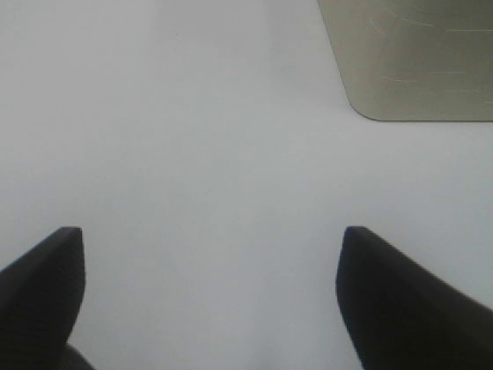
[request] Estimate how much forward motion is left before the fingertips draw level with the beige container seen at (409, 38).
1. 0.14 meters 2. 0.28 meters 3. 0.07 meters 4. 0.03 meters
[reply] 2.
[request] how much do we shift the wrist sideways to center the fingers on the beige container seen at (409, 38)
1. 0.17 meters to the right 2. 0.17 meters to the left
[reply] 1.
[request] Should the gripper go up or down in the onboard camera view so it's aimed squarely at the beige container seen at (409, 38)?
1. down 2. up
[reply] 2.
